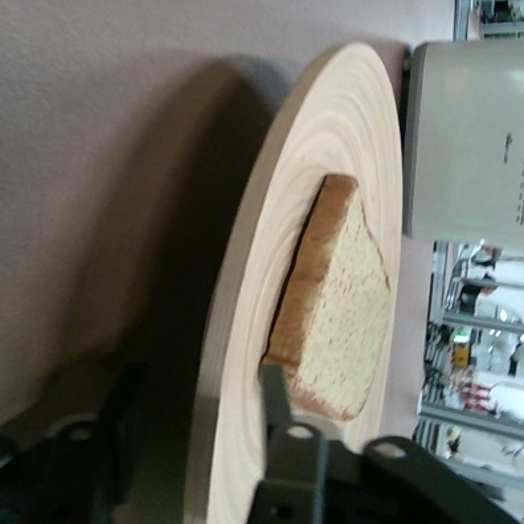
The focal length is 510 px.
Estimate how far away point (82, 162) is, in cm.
14.2
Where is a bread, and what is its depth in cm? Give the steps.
Location: (332, 318)
Endpoints: (307, 409), (362, 209)
Size in pixels = √((362 - 307)² + (409 - 209)²) = 207 px
Physical size ≈ 11.1 cm
Depth = focal length × physical size / size in pixels = 510 × 11.1 / 207 = 27.3 cm
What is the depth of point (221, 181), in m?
0.218
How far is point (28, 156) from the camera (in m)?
0.125
